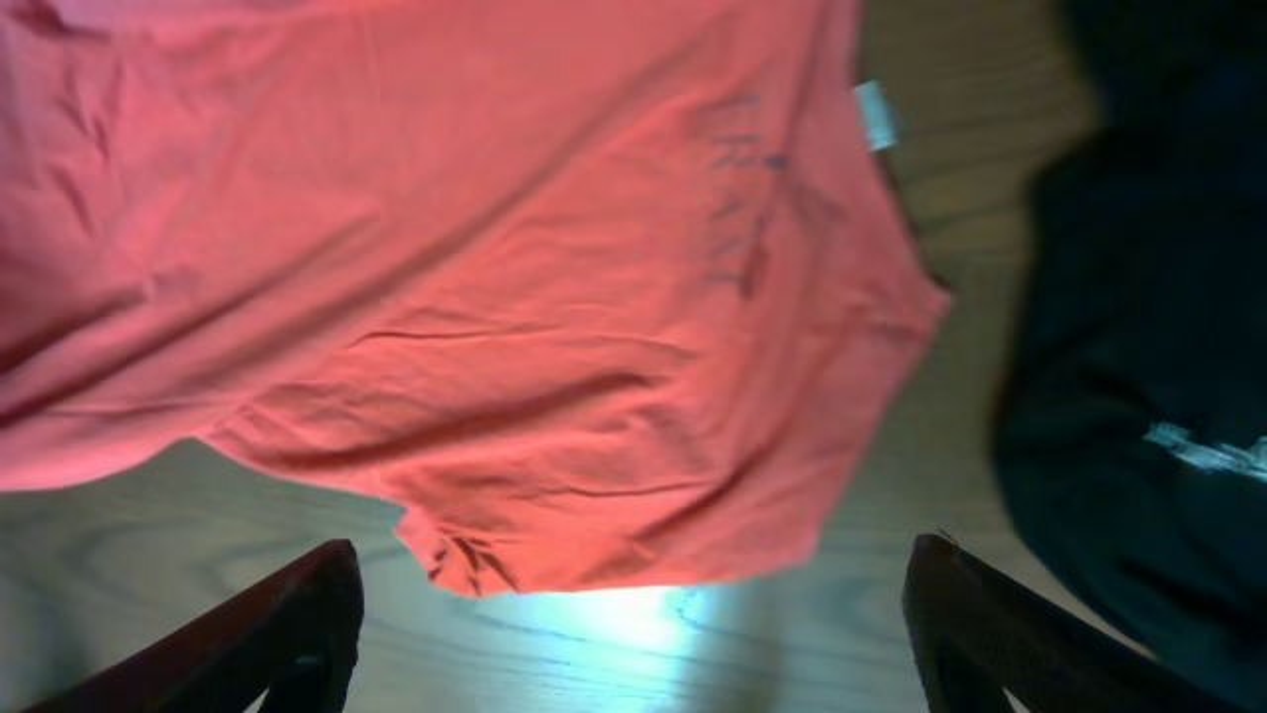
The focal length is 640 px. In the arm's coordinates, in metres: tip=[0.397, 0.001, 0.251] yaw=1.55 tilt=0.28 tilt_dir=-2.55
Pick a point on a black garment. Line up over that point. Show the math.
Black garment: at (1137, 506)
Spot straight below the gripper: (708, 321)
Offset right in the image ≈ 0.214 m
Offset up in the image ≈ -0.083 m
Image right, in the arm's axes = (cos(yaw), sin(yaw)) = (cos(1.55), sin(1.55)) = (0.021, 1.000)
Image up, in the arm's axes = (-sin(yaw), cos(yaw)) = (-1.000, 0.021)
Move = offset right · image right + offset up · image up = 0.214 · (0.021, 1.000) + (-0.083) · (-1.000, 0.021) = (0.087, 0.212) m
Target = tip + move = (0.397, 0.001) + (0.087, 0.212) = (0.484, 0.213) m
Length of the move = √(0.087² + 0.212²) = 0.229 m
Lined up to begin with (within 0.02 m)? 0.229 ≥ 0.02, so no
